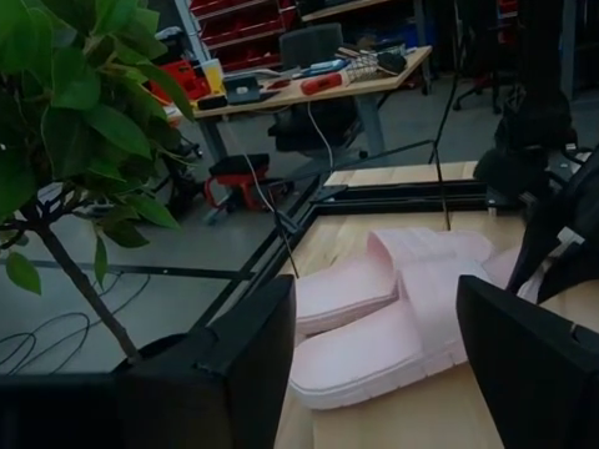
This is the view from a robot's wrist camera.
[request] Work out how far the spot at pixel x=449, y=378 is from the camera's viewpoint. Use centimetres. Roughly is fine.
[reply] 34 centimetres
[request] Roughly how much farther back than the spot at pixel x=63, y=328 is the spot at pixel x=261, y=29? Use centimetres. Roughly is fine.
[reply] 278 centimetres
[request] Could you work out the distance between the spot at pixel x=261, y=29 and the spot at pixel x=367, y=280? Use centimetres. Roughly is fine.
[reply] 558 centimetres
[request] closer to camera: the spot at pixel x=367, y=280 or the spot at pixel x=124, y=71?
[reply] the spot at pixel x=124, y=71
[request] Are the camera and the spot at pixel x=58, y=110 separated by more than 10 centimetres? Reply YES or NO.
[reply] YES
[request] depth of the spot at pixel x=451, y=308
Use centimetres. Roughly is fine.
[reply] 34 centimetres
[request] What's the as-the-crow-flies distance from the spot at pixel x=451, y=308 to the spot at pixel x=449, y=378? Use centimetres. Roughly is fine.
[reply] 6 centimetres
